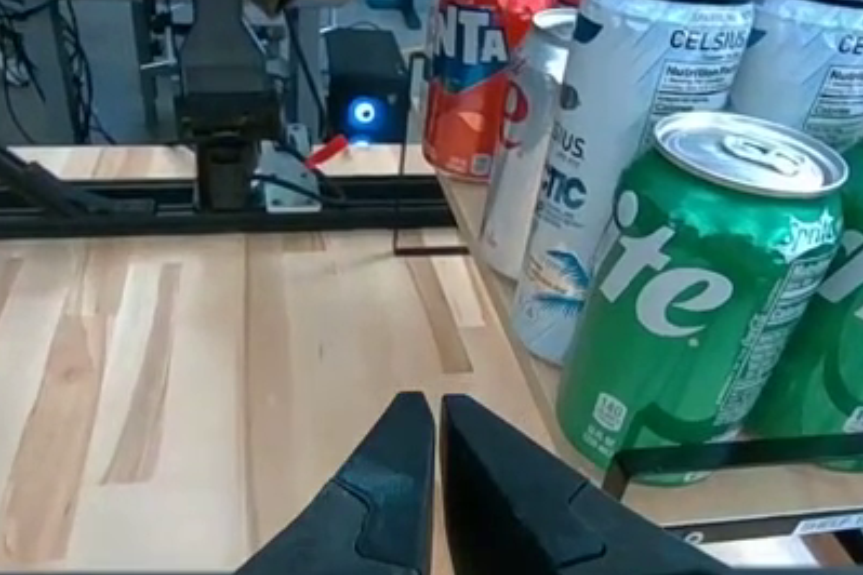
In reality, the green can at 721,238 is 6 cm wide.
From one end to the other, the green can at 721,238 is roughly 11 cm.
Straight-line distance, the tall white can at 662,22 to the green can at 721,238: 7 cm.
